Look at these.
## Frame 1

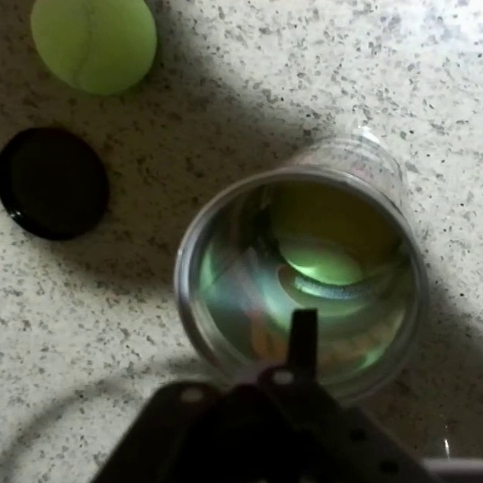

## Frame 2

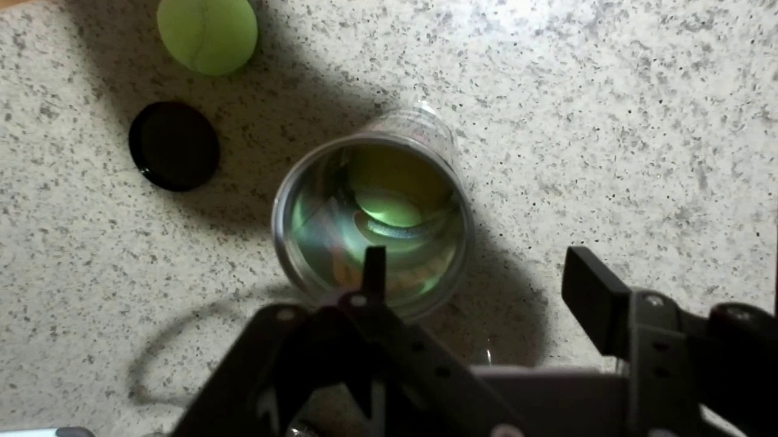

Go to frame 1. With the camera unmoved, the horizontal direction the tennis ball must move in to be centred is right.
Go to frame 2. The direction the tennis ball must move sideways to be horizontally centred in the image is right.
